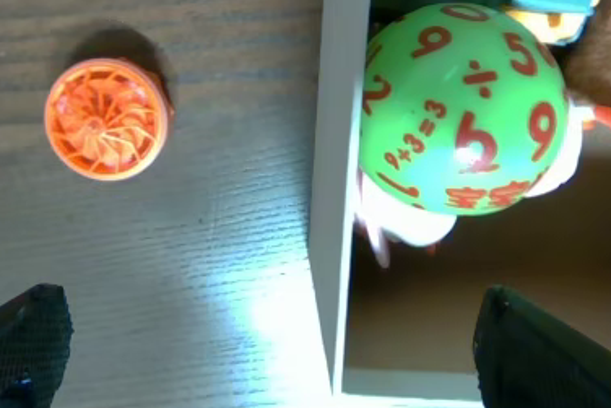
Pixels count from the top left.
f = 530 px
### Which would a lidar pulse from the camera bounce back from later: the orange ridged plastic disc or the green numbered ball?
the orange ridged plastic disc

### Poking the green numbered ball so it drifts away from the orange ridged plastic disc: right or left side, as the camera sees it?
left

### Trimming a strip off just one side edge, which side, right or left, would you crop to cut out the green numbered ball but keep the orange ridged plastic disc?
right

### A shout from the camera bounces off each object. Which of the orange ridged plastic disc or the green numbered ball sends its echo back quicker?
the green numbered ball

